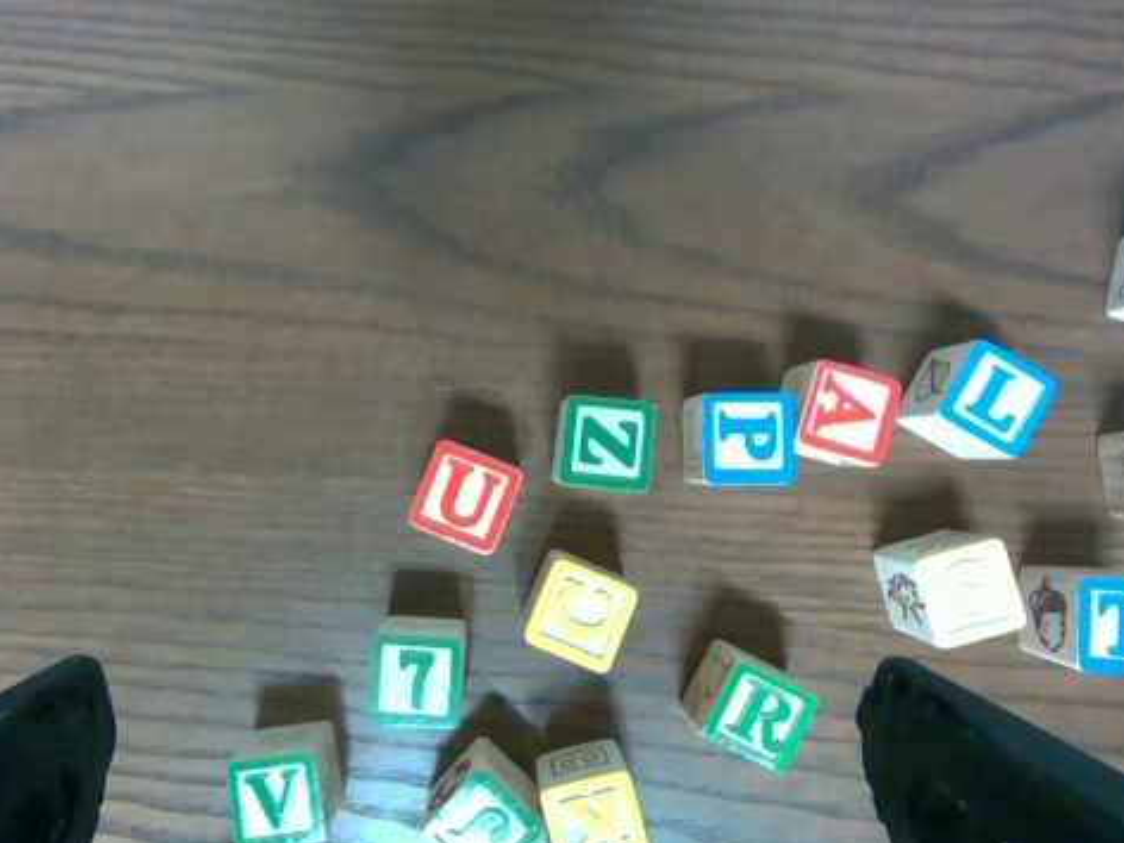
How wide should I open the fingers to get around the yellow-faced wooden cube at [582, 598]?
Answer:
3.3 centimeters
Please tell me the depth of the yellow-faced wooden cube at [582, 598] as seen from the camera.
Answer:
25.4 centimeters
